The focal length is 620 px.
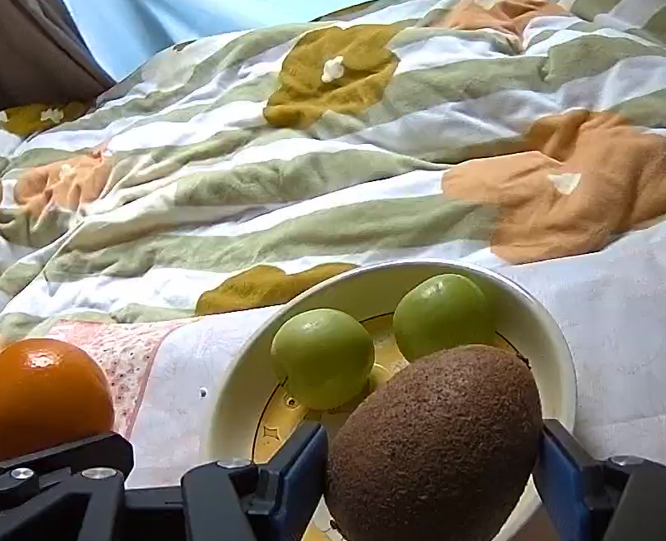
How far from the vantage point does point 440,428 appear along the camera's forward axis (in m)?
0.117

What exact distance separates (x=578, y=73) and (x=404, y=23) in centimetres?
33.8

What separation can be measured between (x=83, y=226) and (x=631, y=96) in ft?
2.850

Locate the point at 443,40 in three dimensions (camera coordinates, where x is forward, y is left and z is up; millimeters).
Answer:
(875, -158, 348)

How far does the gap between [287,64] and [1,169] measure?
28.69 inches

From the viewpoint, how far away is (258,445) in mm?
345

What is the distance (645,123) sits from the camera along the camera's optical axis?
2.139 feet

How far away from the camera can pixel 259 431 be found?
35.1cm

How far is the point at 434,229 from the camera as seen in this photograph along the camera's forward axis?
2.229 ft

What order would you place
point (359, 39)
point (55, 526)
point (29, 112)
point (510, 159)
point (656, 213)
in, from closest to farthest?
1. point (55, 526)
2. point (656, 213)
3. point (510, 159)
4. point (359, 39)
5. point (29, 112)

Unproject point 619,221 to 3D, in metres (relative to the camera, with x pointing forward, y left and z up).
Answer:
(0.605, -0.302, 0.055)

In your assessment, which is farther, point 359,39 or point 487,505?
point 359,39

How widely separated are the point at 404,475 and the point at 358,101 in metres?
0.837

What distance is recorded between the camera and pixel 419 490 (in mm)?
114

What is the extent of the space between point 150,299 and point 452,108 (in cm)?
48.9

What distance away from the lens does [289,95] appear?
3.333ft

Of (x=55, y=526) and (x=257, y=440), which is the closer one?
(x=55, y=526)

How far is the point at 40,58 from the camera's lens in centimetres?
147.8

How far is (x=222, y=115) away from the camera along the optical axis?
107.5 centimetres

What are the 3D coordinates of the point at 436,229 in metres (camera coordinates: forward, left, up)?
(0.679, -0.114, 0.046)

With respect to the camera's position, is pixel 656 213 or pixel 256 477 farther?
pixel 656 213

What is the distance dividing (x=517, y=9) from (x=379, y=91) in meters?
0.346

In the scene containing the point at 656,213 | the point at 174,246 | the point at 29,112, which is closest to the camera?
the point at 656,213
